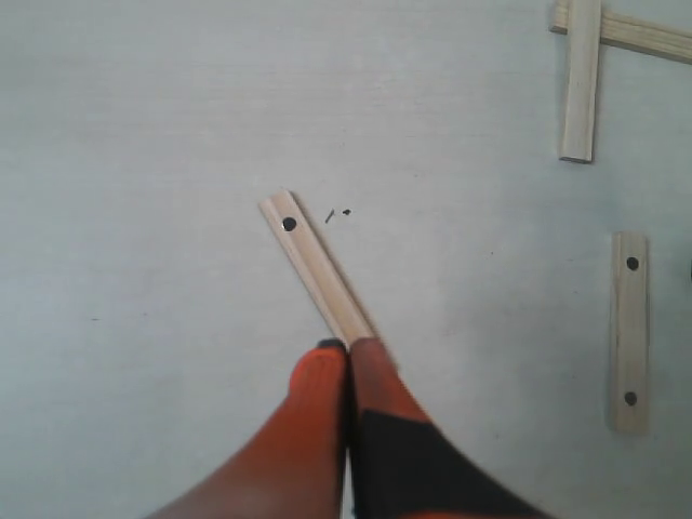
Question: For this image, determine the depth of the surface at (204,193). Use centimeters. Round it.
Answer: 28 centimeters

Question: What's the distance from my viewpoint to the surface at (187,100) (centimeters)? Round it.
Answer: 29 centimeters

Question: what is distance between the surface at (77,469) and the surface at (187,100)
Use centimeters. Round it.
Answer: 19 centimeters

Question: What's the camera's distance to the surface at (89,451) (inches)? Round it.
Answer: 10 inches

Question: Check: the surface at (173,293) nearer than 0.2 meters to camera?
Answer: no

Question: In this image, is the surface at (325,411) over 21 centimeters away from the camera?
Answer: no

